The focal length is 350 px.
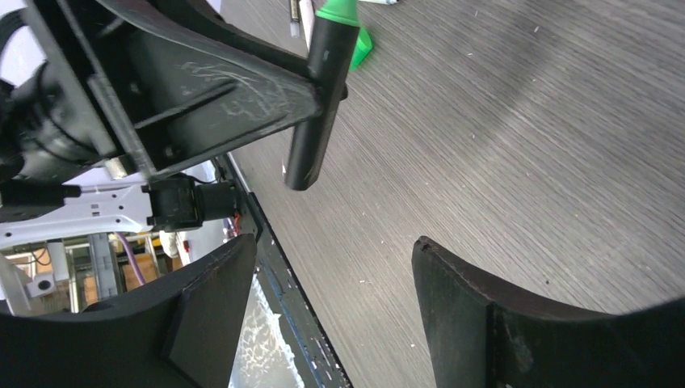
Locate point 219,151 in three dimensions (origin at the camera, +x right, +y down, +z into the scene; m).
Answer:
(-0.050, -0.020, 0.148)

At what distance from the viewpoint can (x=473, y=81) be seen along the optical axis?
23.2 centimetres

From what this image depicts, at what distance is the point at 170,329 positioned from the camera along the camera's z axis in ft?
0.25

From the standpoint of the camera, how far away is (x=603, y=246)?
18.4 cm

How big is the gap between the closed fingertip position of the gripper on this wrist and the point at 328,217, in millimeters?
245

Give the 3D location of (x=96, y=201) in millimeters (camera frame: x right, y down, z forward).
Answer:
(-321, 4, 459)

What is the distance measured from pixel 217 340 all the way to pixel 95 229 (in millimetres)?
460

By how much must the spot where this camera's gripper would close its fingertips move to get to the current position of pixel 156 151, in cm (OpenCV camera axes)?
(-7.6, -3.8, 0.1)

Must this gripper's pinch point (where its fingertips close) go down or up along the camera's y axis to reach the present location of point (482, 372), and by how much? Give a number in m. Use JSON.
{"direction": "down", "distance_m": 0.021}

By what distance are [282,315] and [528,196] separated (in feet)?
1.33

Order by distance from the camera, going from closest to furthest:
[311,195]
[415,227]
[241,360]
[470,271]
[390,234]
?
[470,271]
[415,227]
[390,234]
[311,195]
[241,360]

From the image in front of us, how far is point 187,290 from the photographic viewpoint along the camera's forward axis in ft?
0.28

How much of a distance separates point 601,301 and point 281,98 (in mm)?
197

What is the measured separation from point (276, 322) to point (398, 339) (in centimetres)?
27.2

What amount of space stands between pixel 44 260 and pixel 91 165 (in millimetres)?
841

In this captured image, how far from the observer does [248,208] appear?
1.849 ft

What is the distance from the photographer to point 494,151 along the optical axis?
0.743ft

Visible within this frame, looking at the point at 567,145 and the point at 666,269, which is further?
the point at 567,145

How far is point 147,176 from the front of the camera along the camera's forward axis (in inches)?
5.95

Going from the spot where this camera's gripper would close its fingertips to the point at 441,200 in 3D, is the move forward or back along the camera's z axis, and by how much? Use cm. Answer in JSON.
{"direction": "forward", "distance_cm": 11.6}

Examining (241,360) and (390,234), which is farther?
(241,360)

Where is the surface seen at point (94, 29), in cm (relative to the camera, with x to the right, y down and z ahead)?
(-9.6, -6.6, 13.6)

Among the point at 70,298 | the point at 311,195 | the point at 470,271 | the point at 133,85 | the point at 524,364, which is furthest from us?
the point at 70,298

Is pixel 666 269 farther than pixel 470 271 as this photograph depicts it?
Yes

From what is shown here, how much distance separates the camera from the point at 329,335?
1.390 ft

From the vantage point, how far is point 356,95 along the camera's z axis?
330 millimetres

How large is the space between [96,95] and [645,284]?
10.63 inches
